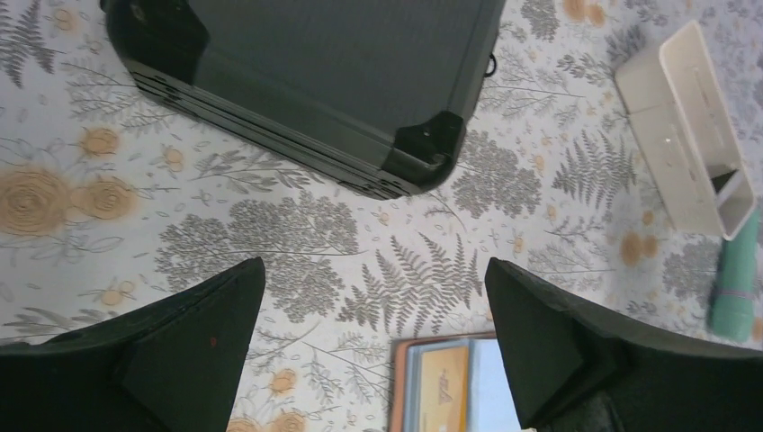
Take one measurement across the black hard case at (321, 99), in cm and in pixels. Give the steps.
Actual span ≈ 21.4 cm
Endpoints: (153, 99), (476, 99)
Span in pixels = 476 − 153 = 323 px
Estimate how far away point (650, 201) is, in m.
0.522
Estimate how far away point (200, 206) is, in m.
0.286
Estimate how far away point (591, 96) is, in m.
0.472
